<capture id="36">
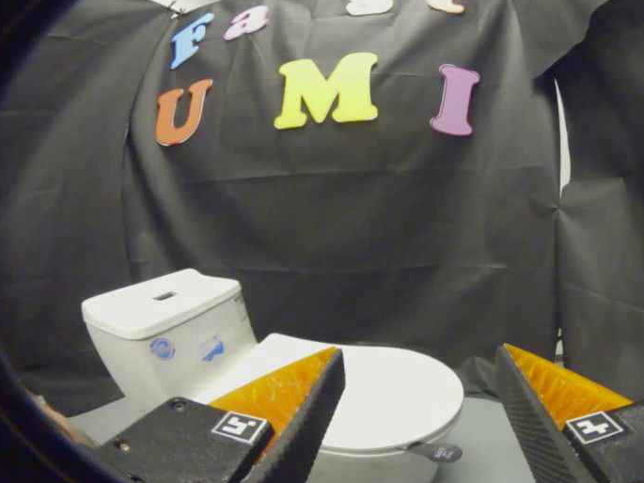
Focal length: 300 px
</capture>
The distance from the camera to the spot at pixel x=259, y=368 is 58.0cm.
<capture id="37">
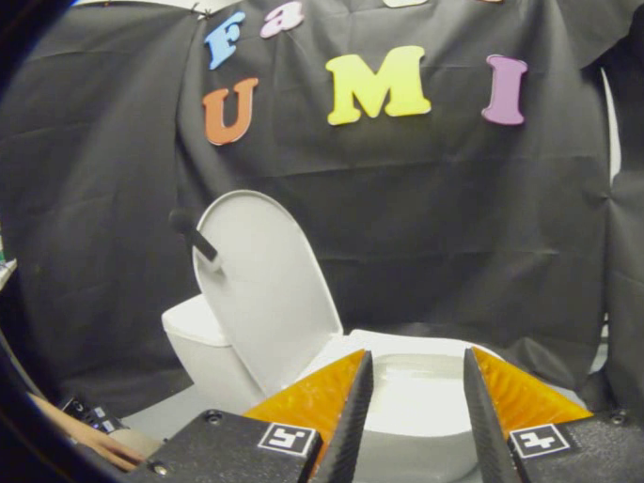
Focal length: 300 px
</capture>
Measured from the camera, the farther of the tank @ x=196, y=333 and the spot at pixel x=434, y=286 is the spot at pixel x=434, y=286.
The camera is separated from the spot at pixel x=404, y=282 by 121.1cm.
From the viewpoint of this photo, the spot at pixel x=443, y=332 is 121.6cm away.
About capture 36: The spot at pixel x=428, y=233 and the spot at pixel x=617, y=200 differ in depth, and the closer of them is the spot at pixel x=617, y=200.
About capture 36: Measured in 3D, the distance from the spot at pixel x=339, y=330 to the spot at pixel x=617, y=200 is 113.9cm.
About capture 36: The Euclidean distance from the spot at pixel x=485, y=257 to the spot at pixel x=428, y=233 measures 23.9cm.
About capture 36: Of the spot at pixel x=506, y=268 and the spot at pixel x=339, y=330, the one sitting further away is the spot at pixel x=339, y=330.
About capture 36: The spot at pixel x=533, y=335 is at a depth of 84.2cm.
